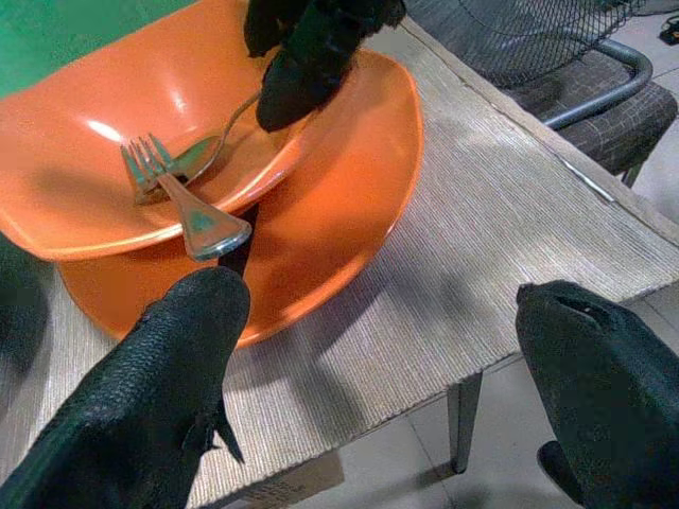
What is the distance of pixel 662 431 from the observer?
0.058 metres

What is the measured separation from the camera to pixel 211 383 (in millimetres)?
80

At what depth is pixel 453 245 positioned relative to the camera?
0.631 feet

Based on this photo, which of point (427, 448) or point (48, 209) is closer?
point (48, 209)

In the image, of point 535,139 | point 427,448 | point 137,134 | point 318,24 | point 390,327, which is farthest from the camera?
point 427,448

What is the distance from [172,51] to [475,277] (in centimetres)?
21.5

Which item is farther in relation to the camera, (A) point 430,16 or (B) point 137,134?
(A) point 430,16

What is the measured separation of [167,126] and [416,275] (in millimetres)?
176

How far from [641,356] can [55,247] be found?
0.594ft

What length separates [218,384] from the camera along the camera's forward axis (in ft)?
0.275

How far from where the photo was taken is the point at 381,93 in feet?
0.761

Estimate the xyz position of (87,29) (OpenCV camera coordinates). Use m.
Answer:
(-0.177, -0.157, 0.295)

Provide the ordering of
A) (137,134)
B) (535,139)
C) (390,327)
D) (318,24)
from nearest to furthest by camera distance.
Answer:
(318,24) < (390,327) < (535,139) < (137,134)

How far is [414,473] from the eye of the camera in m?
0.686

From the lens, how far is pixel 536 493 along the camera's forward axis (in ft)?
2.074

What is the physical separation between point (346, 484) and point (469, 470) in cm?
19.8

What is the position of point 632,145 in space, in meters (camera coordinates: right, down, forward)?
(0.398, -0.151, 0.589)

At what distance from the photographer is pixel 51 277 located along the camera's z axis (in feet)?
0.772

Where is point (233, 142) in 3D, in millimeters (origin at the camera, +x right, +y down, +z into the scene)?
(-63, -65, 247)

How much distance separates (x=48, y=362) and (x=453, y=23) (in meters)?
0.567

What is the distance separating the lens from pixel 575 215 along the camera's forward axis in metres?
0.187

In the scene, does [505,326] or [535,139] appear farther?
[535,139]

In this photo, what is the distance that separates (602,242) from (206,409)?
0.554 feet
